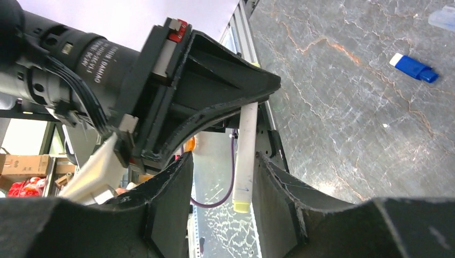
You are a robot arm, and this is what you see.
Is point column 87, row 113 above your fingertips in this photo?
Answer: yes
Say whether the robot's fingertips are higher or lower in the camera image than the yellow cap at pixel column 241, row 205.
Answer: higher
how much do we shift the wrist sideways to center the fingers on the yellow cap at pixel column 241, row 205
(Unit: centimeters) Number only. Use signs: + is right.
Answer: +1.2
